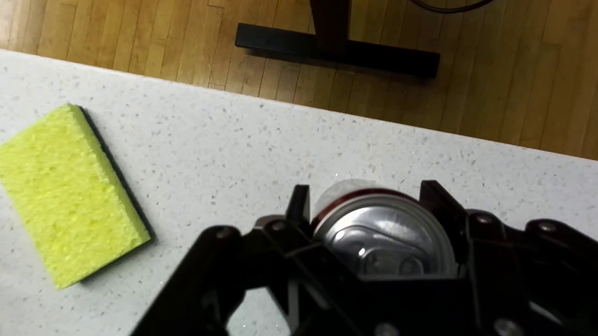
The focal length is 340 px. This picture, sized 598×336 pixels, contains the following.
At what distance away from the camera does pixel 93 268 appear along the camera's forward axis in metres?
0.231

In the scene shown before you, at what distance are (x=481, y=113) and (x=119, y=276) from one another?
1.063 meters

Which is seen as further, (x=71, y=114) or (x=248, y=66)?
(x=248, y=66)

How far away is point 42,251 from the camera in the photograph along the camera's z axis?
0.234 meters

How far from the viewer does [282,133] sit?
240 mm

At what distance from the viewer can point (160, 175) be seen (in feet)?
0.809

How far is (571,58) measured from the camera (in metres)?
1.009

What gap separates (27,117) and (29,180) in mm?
54

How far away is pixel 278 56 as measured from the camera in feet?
3.582

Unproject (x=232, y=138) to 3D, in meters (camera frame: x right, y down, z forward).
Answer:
(-0.048, -0.021, 0.242)

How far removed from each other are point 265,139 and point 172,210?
0.084 m

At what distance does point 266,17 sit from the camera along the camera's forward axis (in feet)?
3.641

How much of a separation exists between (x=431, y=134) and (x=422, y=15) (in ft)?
3.210

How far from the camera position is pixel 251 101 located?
0.242 metres

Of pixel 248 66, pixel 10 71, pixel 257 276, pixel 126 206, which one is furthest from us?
pixel 248 66

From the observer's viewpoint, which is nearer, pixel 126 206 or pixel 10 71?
pixel 126 206

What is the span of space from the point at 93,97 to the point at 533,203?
0.315 metres

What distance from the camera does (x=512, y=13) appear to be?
3.368 feet

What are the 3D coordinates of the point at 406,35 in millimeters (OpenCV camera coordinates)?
(326, -410, 1060)

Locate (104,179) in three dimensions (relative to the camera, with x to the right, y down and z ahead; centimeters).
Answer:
(-13.2, 0.8, 23.1)

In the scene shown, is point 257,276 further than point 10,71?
No

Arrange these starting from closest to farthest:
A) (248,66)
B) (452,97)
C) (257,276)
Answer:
(257,276), (452,97), (248,66)

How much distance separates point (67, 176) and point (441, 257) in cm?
23.9
